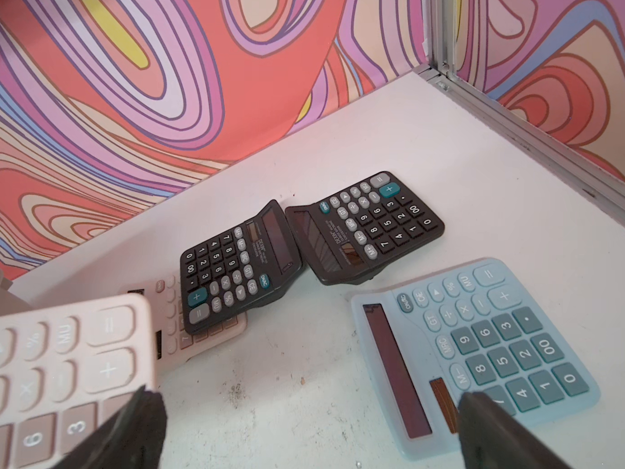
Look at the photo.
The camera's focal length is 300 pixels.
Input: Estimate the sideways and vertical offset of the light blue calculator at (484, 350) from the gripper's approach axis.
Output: It's 130 mm to the right and 93 mm down.
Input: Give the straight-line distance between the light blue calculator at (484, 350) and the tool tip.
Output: That's about 196 mm.
